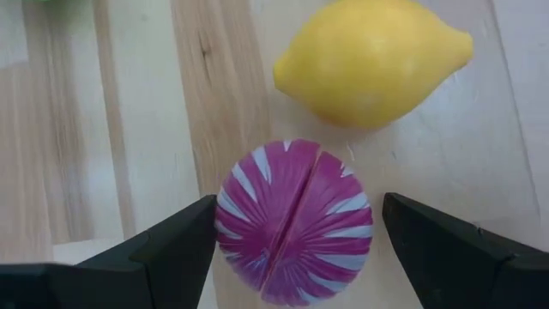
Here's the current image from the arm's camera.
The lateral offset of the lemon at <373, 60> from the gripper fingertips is 0.017 meters right.
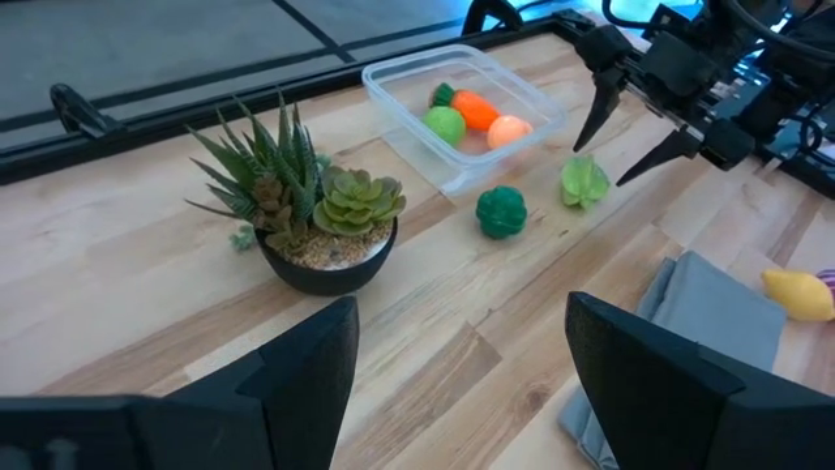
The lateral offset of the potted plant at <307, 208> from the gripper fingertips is 0.086 meters left.
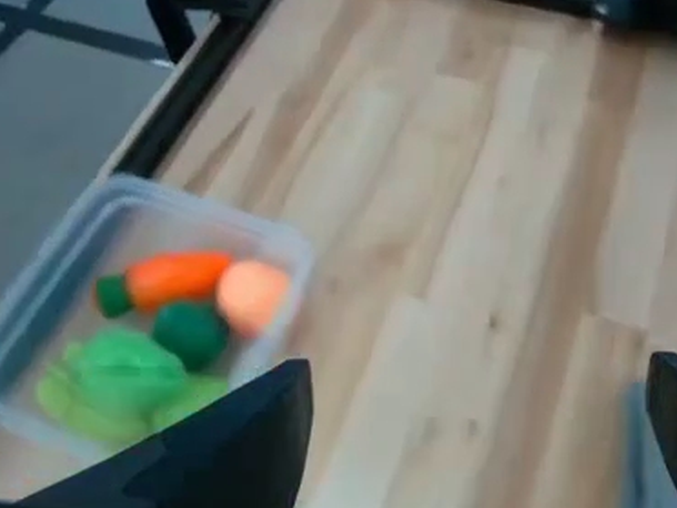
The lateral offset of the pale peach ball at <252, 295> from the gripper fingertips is 0.119 meters left.
